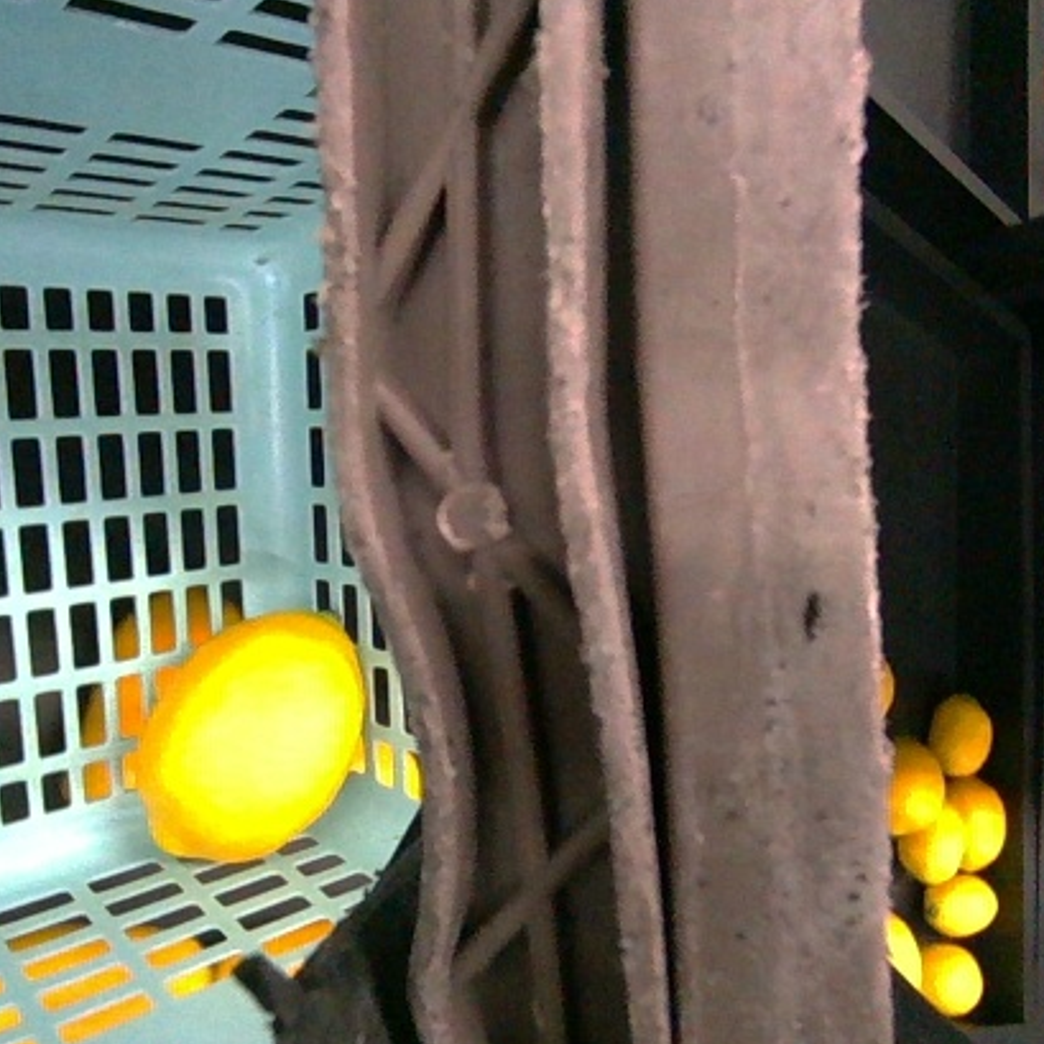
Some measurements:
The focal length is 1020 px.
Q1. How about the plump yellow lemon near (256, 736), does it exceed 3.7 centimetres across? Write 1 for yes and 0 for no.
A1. 1

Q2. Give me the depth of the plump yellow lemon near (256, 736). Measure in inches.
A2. About 12.7 inches from the camera.

